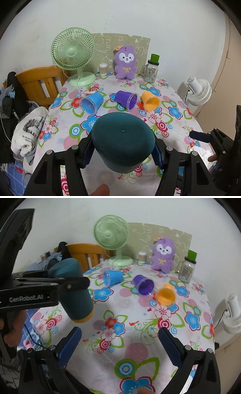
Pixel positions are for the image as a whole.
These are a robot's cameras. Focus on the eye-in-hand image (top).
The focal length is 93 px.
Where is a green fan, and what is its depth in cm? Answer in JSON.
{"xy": [73, 49], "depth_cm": 30.8}
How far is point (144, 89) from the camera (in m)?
0.509
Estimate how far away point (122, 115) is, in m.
0.096
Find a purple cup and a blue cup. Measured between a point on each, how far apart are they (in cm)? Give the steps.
Purple cup: pixel (126, 99), depth ≈ 34.4 cm
Blue cup: pixel (91, 102), depth ≈ 30.4 cm
Difference in the image plane ≈ 11.9 cm
Depth difference = 34.4 − 30.4 = 4.0 cm
Distance = √(difference in the image plane² + depth difference²) = √(11.9² + 4.0²) = 12.6 cm
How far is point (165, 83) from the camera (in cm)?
60.9
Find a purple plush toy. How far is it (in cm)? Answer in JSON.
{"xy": [125, 63], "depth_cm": 51.5}
